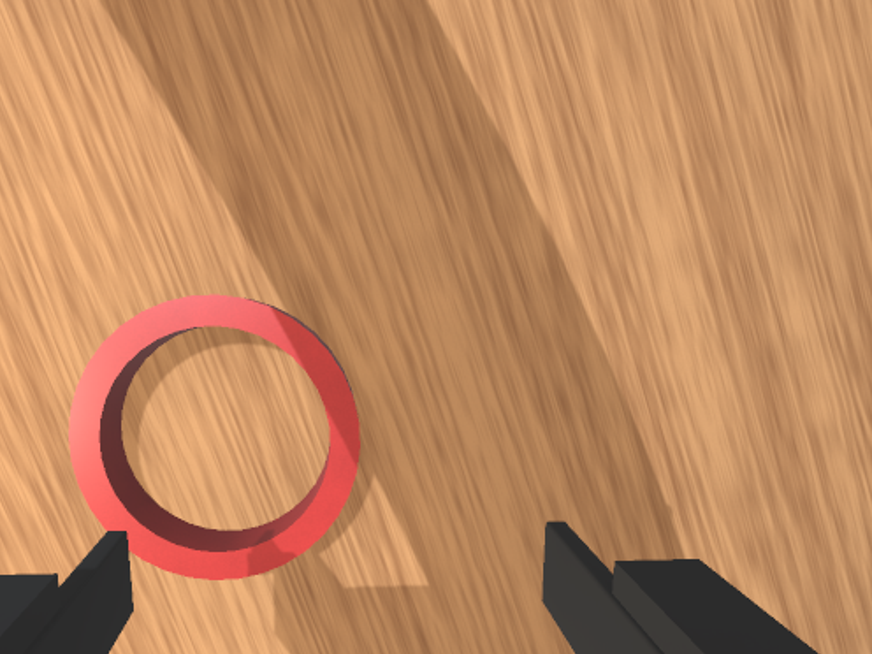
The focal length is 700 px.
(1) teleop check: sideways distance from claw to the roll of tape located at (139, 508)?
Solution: left: 6.8 cm
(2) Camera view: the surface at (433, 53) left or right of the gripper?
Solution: right
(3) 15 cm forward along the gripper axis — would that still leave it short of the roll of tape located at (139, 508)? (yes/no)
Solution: no
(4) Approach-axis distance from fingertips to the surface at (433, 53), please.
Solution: approximately 11.0 cm
